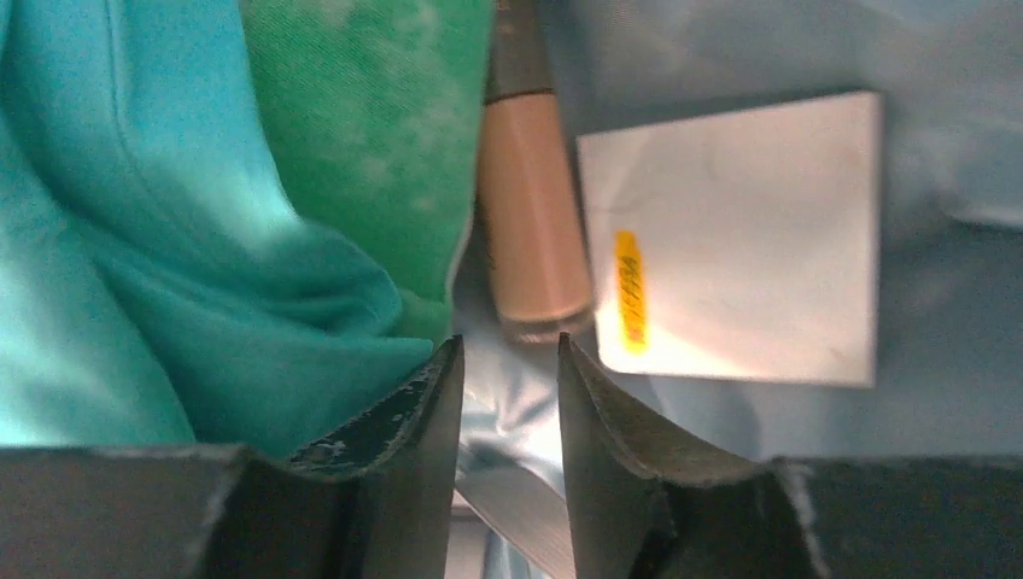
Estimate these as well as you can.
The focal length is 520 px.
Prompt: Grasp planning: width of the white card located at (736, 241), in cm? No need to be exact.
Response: About 8cm.

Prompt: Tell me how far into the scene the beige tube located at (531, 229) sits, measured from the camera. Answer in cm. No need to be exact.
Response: About 14cm.

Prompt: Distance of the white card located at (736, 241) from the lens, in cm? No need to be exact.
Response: About 15cm.

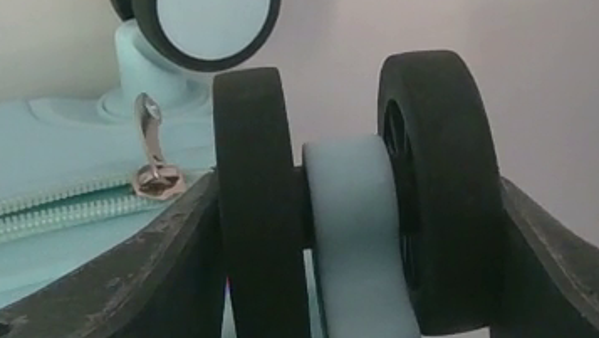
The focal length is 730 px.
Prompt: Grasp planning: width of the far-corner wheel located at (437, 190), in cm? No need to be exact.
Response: About 2cm.

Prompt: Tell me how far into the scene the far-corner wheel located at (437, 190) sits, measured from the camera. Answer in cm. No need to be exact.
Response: About 13cm.

